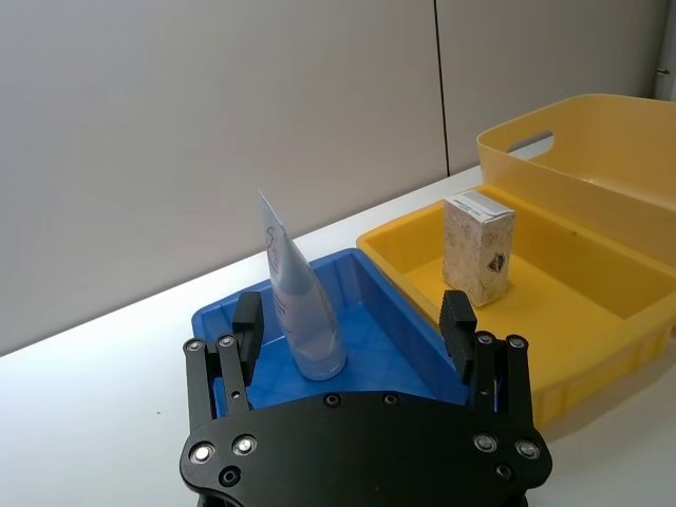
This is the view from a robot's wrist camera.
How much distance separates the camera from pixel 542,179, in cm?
39.9 cm.
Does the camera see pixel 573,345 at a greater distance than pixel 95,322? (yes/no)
No.
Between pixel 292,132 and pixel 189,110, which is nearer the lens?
Pixel 189,110.
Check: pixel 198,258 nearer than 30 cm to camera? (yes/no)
No.
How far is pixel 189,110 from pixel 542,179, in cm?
37.9 cm.
